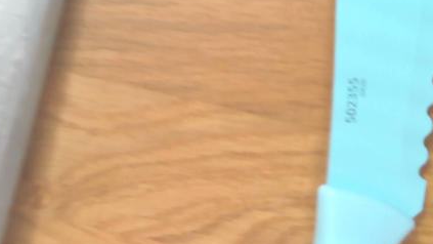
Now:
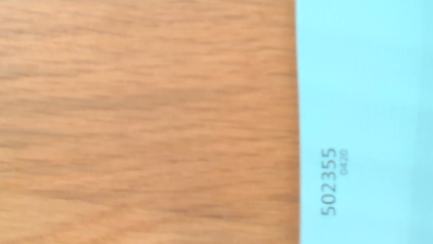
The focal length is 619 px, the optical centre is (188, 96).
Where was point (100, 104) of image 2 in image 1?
[181, 27]
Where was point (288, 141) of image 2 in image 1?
[306, 68]
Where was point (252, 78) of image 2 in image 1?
[287, 21]
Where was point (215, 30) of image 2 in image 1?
out of view
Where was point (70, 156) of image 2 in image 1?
[156, 60]
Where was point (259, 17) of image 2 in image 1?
out of view
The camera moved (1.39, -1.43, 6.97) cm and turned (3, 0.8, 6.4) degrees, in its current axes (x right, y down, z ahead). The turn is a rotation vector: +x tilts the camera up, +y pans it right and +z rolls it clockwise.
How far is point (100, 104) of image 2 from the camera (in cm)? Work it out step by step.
Same point in image 1: (181, 27)
Lens distortion: small
Corrected for the turn = (181, 27) rotated by (-3, -0.8, -6.4) degrees = (167, 61)
Shift in x = 167 - 100 = 67 px
Pixels from centre = 167 - 188 = -21 px
Depth = (focal length × move right - pixels from centre × move ahead) / shift = (619 × 1.39 - (-21) × 6.97) / 67 = (860.41 - (-146.37)) / 67 = 1006.78 / 67 = 15.0 cm
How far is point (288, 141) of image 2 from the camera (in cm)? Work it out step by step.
Same point in image 1: (306, 68)
Lens distortion: small
Corrected for the turn = (306, 68) rotated by (-3, -0.8, -6.4) degrees = (295, 88)
Shift in y = 88 - 141 = -53 px
Pixels from centre = 88 - 96 = -8 px
Depth = (focal length × move down - pixels from centre × move ahead) / shift = (619 × (-1.43) - (-8) × 6.97) / (-53) = (-885.17 - (-55.76)) / (-53) = -829.41 / (-53) = 15.6 cm
